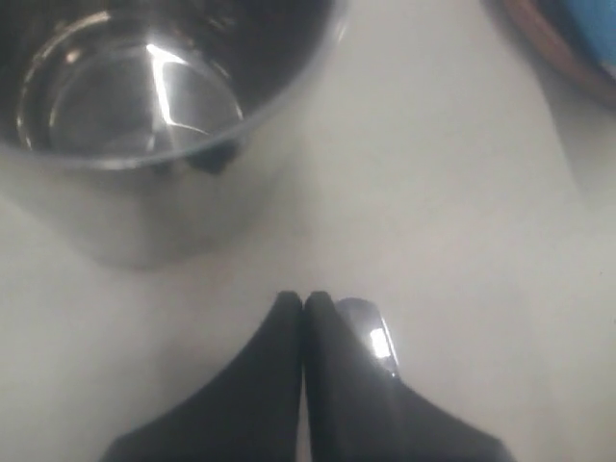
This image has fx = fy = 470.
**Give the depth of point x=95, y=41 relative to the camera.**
136mm

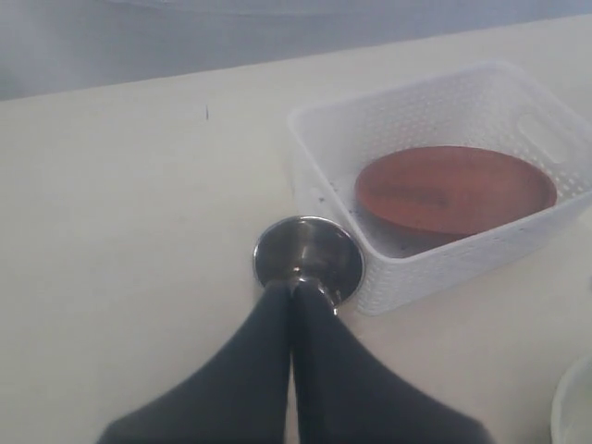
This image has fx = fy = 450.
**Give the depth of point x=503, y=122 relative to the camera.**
422mm

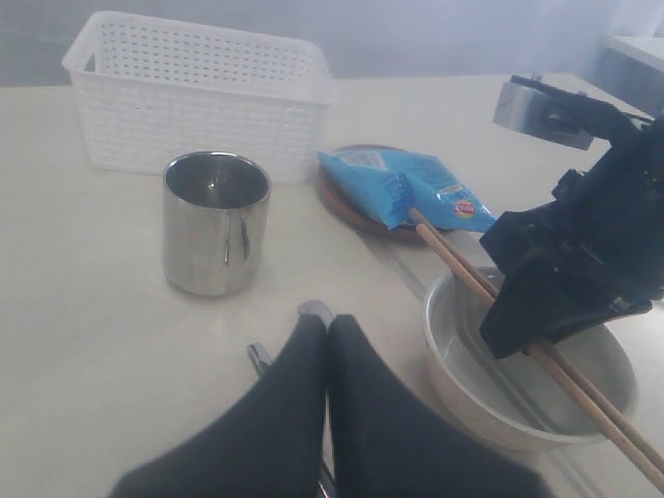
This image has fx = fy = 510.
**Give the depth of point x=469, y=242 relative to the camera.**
478mm

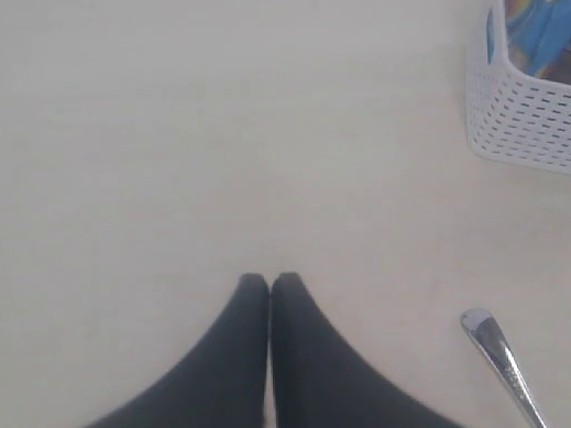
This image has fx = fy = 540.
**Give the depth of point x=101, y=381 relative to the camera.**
336mm

